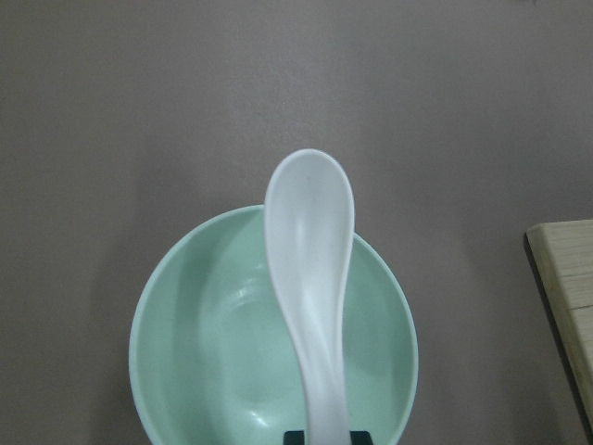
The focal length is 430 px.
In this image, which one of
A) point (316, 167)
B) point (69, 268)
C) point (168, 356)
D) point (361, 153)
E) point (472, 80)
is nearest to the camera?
point (316, 167)

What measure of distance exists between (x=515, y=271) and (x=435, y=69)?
177 millimetres

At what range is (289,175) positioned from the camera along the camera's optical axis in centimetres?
16.5

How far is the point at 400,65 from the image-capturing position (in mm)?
352

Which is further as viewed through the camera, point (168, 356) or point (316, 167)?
point (168, 356)

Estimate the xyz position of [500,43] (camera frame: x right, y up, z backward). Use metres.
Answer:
(0.188, 0.168, -0.397)

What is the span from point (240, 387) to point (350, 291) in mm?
79

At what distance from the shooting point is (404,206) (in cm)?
30.7

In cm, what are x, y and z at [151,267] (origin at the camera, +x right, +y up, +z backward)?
(-8.3, -2.4, -24.5)

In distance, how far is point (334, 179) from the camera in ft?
0.552

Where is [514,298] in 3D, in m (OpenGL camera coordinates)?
(0.155, -0.053, -0.307)

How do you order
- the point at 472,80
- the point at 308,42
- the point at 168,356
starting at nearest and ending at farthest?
the point at 168,356 < the point at 308,42 < the point at 472,80

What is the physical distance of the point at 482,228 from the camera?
12.60 inches

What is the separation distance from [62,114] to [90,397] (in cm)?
16.4

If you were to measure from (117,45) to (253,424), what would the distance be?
25.1 centimetres

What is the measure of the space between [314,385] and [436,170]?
8.99 inches

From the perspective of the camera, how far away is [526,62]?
1.306 ft

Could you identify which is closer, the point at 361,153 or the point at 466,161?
the point at 361,153

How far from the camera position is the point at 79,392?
215 millimetres

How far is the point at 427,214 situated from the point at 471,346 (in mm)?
94

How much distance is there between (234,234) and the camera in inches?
8.52

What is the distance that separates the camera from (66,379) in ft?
0.708

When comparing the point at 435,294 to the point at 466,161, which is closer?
the point at 435,294
